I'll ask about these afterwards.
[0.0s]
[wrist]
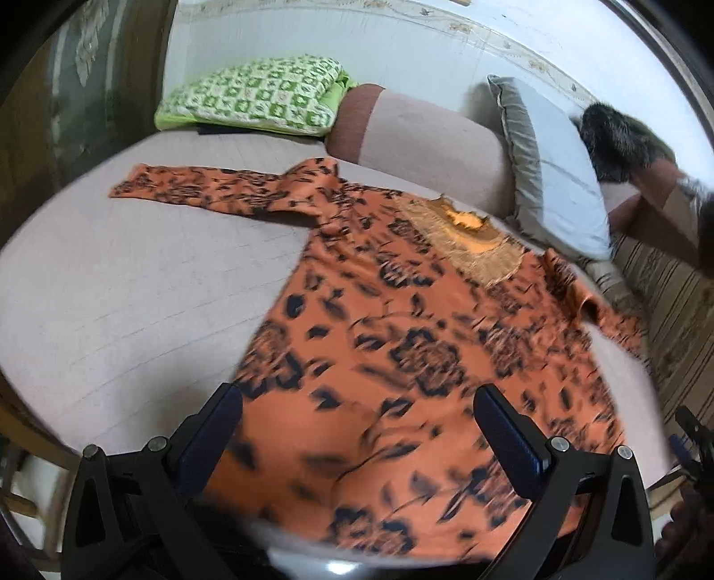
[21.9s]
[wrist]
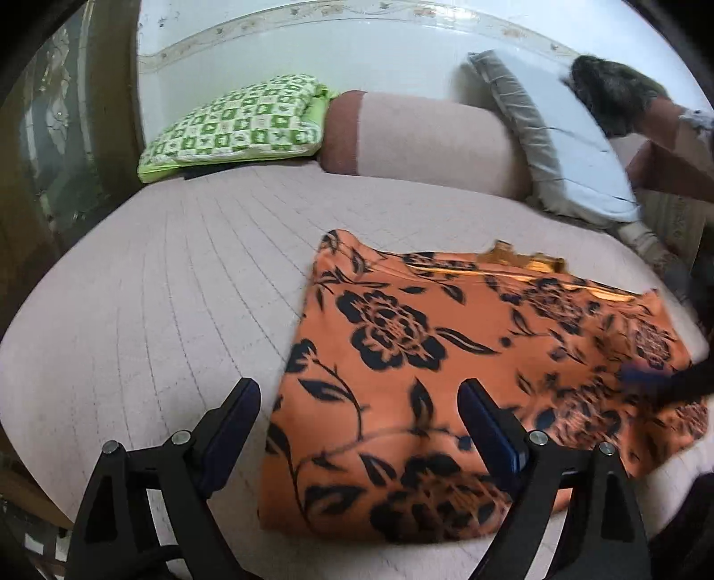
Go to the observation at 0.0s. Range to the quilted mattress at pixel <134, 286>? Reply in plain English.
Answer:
The quilted mattress at pixel <134, 286> sits 213 millimetres from the camera.
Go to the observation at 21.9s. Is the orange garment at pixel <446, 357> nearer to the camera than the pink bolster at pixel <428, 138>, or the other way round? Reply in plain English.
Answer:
Of the two, the pink bolster at pixel <428, 138> and the orange garment at pixel <446, 357>, the one nearest the camera is the orange garment.
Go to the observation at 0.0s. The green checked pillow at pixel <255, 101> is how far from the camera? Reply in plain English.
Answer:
Relative to the camera, the green checked pillow at pixel <255, 101> sits at a depth of 525 millimetres.
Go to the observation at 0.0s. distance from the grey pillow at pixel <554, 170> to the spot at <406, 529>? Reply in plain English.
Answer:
Between the grey pillow at pixel <554, 170> and the spot at <406, 529>, the distance is 793 millimetres.
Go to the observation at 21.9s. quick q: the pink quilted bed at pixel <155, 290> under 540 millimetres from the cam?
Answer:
yes
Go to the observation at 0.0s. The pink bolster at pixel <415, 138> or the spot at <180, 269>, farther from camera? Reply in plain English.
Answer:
Comparing the pink bolster at pixel <415, 138> with the spot at <180, 269>, the object at greater depth is the pink bolster at pixel <415, 138>.
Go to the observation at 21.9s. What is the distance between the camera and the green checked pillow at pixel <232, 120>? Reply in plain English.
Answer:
Seen from the camera, the green checked pillow at pixel <232, 120> lies at a depth of 509 millimetres.
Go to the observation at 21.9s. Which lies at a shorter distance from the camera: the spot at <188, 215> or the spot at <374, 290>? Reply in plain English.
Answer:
When the spot at <188, 215> and the spot at <374, 290> are compared by distance to the camera, the closer is the spot at <374, 290>.
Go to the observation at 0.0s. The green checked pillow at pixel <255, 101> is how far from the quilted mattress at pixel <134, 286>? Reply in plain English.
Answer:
The straight-line distance between the quilted mattress at pixel <134, 286> and the green checked pillow at pixel <255, 101> is 587 millimetres.
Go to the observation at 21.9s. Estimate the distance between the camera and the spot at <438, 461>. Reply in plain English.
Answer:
Relative to the camera, the spot at <438, 461> sits at a depth of 131 millimetres.
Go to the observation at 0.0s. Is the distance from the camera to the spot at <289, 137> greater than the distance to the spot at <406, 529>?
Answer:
yes
